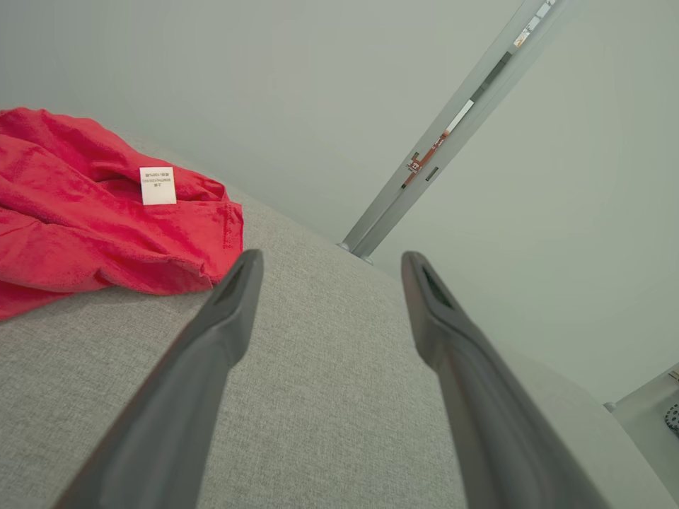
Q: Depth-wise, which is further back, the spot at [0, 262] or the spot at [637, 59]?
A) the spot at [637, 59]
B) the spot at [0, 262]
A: A
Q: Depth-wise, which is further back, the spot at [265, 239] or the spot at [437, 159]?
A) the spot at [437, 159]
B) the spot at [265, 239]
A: A
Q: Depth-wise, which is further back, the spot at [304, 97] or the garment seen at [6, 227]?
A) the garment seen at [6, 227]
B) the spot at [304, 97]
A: B
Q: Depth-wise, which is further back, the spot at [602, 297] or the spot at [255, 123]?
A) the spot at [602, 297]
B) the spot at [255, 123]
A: A
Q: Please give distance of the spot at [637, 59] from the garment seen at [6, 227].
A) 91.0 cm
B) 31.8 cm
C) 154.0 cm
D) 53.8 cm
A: A
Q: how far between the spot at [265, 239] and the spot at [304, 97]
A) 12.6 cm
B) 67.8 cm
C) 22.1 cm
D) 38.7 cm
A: D
